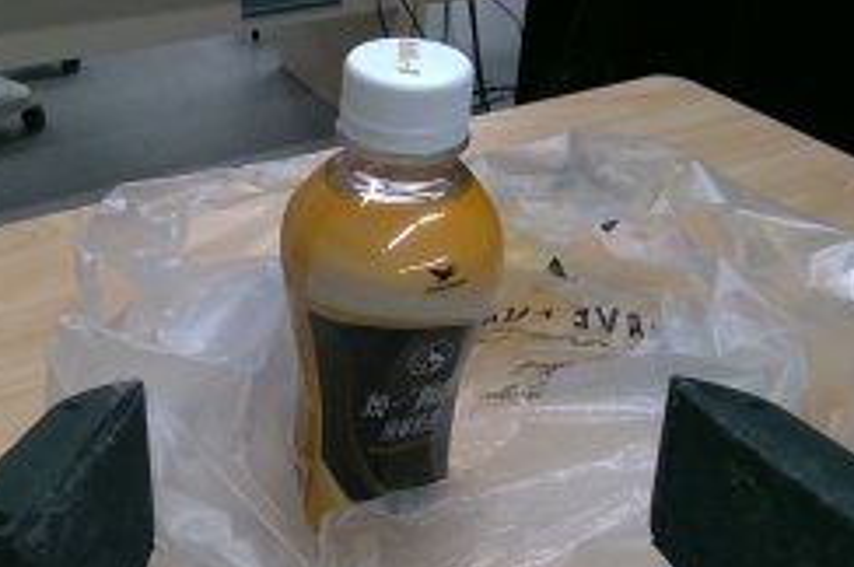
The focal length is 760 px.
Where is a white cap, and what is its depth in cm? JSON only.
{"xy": [404, 75], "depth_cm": 16.4}
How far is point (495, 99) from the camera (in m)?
1.834
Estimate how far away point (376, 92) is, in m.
0.165
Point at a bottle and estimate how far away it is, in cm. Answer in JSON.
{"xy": [390, 232], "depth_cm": 17.9}
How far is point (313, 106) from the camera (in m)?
1.914
